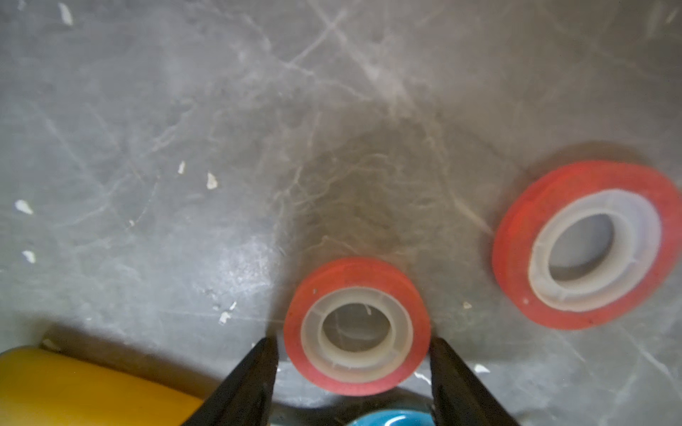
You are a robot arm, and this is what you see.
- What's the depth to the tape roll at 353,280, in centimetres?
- ~8.0 cm
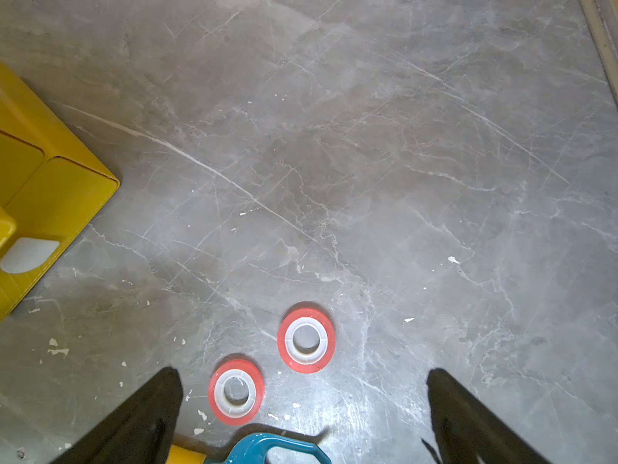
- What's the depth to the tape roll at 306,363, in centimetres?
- ~24.1 cm
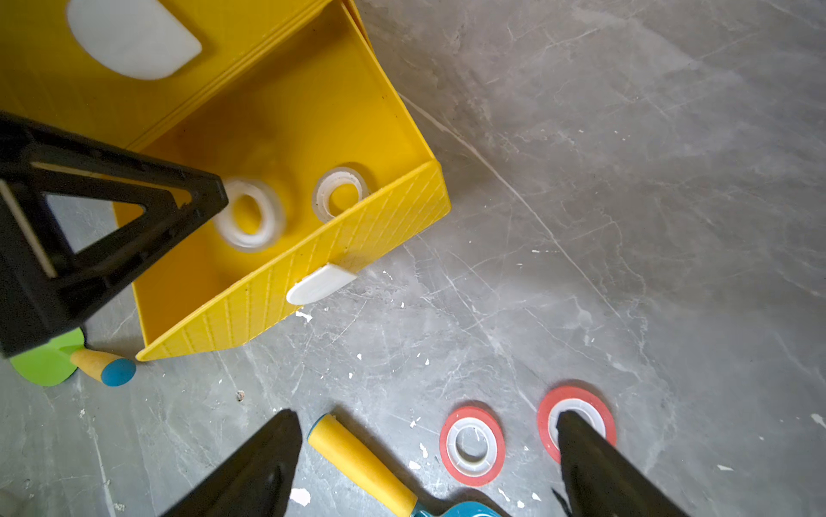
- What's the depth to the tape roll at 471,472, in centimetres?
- ~22.7 cm
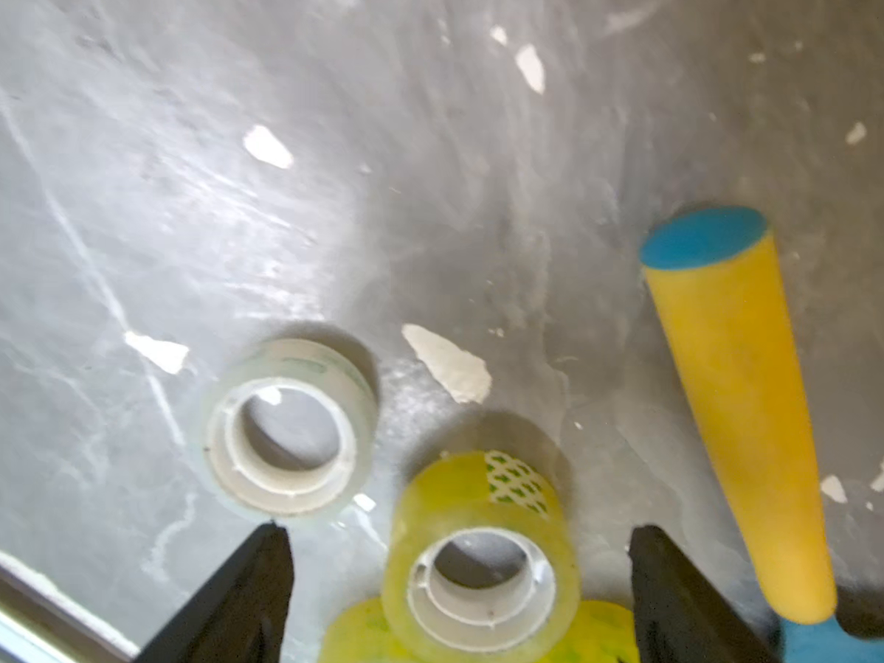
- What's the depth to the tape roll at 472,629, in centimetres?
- ~13.3 cm
